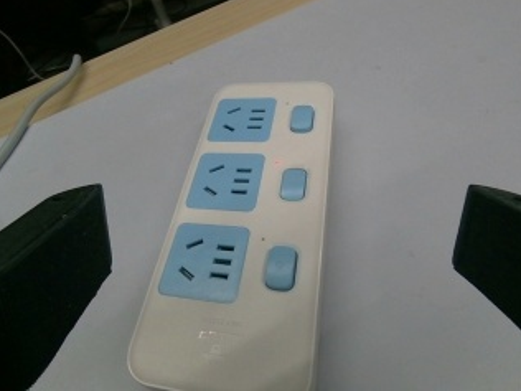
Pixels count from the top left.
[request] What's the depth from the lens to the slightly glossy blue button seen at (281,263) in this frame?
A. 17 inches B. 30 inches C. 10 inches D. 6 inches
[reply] D
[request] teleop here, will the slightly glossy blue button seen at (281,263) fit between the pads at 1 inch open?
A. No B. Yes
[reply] B
